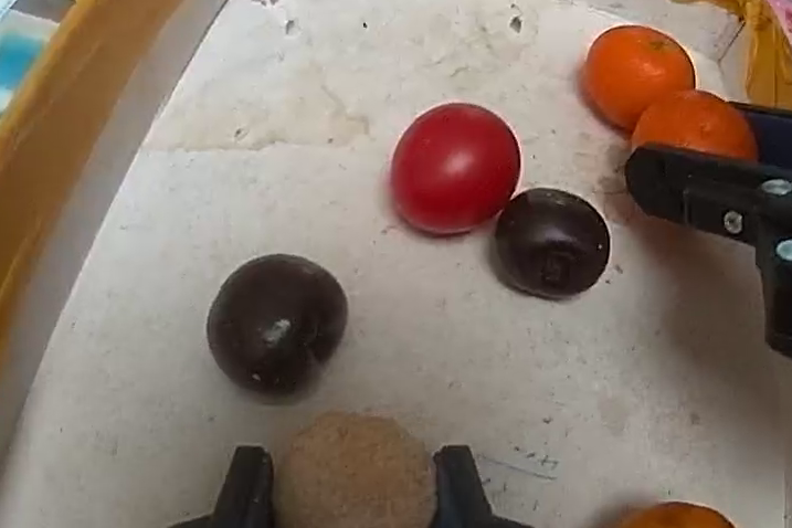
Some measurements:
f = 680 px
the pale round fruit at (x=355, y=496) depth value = 111 mm.
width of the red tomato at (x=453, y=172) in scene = 30 mm.
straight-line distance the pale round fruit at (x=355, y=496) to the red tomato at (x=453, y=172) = 73 mm.
